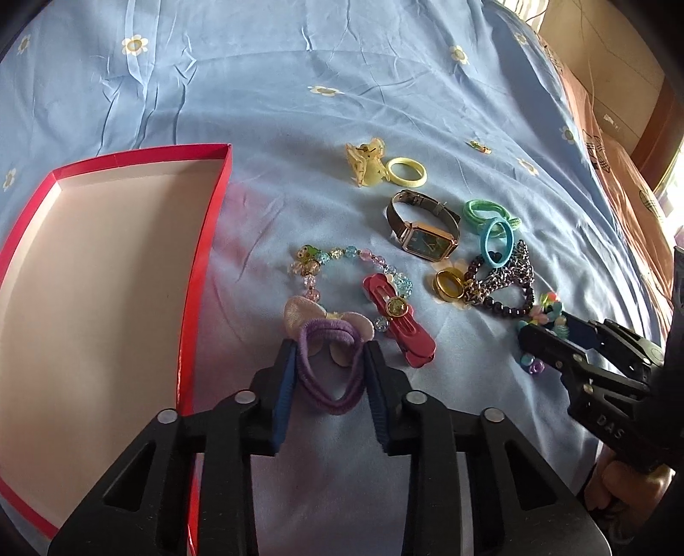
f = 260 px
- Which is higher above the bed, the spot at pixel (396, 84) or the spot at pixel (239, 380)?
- The spot at pixel (396, 84)
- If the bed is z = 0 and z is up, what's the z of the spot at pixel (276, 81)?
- 1.3 in
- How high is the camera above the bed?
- 4.9 in
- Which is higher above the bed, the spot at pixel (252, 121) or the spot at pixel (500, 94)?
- The spot at pixel (500, 94)
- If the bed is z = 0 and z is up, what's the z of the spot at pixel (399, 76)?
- 1.9 in
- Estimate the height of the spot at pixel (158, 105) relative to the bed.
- 1.3 in
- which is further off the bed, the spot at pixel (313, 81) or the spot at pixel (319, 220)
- The spot at pixel (313, 81)
